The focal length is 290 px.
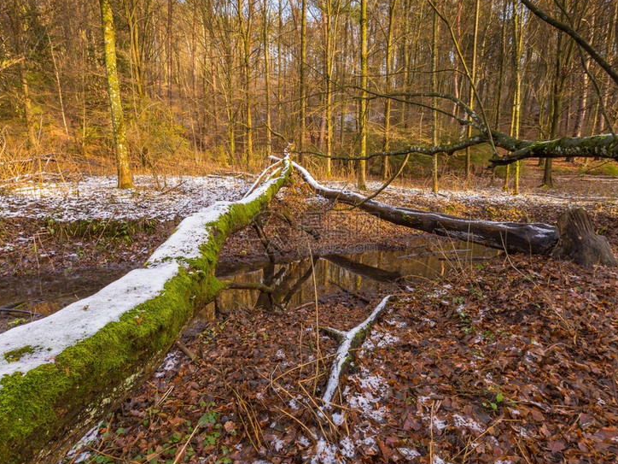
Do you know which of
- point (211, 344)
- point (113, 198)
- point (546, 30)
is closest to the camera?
point (211, 344)

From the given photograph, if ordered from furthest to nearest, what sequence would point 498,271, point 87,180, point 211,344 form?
point 87,180
point 498,271
point 211,344

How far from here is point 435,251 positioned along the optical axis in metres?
8.02

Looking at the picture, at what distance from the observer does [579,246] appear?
422cm

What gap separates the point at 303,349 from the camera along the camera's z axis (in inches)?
132

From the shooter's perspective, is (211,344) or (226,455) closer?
(226,455)

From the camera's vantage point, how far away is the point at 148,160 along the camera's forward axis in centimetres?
1145

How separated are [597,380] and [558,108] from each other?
1245 centimetres

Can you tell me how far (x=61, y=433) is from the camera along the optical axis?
137 cm

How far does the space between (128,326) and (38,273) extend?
619 cm

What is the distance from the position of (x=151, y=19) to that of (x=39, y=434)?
2115cm

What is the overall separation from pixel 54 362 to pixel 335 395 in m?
1.94

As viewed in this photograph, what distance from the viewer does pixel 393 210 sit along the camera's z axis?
717 centimetres

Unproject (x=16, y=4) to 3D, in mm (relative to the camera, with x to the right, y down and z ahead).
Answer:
(-9897, -7687, 10163)

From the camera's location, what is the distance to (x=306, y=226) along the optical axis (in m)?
7.84

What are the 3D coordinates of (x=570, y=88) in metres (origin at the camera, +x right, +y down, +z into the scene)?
(11.34, -6.21, 12.63)

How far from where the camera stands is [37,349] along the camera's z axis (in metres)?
1.49

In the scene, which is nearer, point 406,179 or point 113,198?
point 113,198

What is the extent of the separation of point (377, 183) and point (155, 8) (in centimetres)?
1487

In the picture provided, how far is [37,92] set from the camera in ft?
45.3

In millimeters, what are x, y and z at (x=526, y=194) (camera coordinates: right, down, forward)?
(8986, -1550, 12050)

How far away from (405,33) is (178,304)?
13.4 metres

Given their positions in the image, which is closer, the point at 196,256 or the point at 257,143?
the point at 196,256
